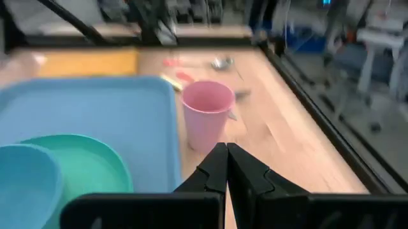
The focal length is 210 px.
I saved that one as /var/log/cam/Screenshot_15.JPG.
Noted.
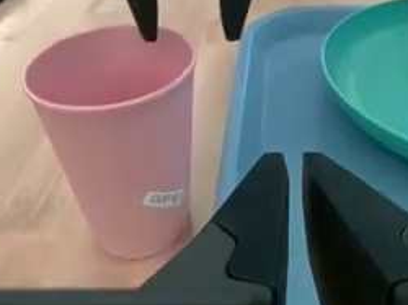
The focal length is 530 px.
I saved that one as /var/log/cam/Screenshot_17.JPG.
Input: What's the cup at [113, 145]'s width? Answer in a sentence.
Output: A gripper closing on the cup at [113, 145] needs an opening of about 6.7 cm.
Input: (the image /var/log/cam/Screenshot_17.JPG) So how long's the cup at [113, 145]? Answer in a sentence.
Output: Lengthwise, the cup at [113, 145] comes in at around 12.1 cm.
